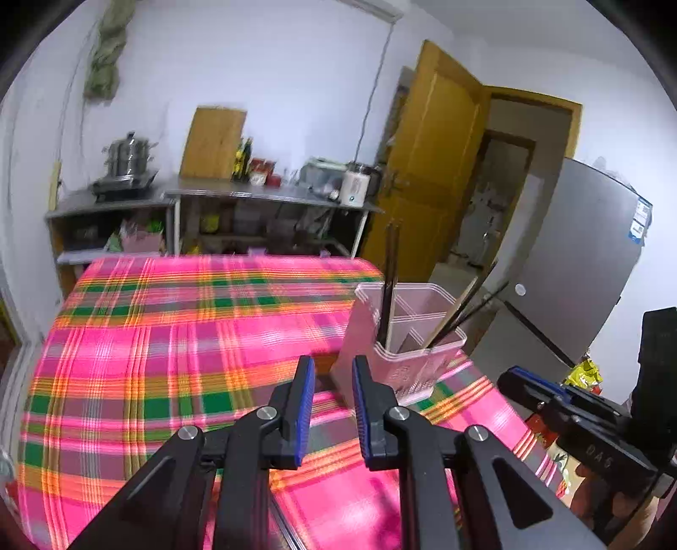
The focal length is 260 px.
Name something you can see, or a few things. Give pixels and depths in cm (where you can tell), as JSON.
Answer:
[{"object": "grey fridge", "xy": [583, 262]}, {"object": "pink plaid tablecloth", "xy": [169, 347], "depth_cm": 31.2}, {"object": "pink plastic utensil holder", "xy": [402, 368], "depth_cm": 27.8}]

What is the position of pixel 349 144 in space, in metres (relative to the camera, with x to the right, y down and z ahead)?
(0.094, -1.046, 1.579)

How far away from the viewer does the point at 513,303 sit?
3.332ft

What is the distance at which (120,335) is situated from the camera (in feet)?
0.95

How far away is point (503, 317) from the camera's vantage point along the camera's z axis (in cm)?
105.6

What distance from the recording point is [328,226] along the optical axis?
177.1 centimetres

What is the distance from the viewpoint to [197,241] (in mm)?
1395

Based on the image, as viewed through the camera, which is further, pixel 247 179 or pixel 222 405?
pixel 247 179

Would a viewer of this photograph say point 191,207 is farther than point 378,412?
Yes

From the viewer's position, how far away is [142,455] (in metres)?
0.18

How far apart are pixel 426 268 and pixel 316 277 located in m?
1.75

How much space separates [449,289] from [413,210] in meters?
1.32

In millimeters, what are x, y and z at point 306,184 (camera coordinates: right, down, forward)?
(-187, -705, 1537)

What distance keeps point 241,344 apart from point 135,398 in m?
0.18

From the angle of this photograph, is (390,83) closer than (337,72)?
No

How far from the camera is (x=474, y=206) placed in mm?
3223

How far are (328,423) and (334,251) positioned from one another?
1522 millimetres

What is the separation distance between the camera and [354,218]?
1.60 meters
